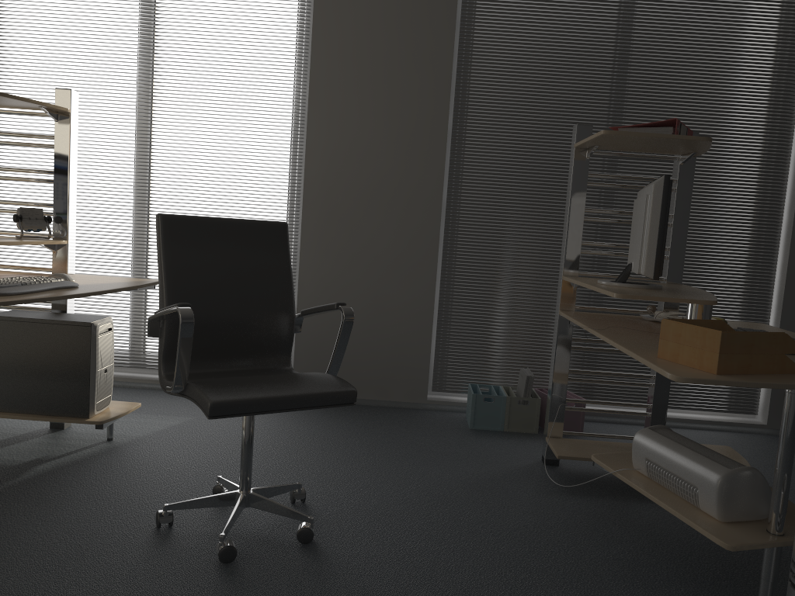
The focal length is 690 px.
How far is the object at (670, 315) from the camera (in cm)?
301.5
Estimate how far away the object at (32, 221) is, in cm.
303.7
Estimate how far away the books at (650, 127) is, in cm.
283.9
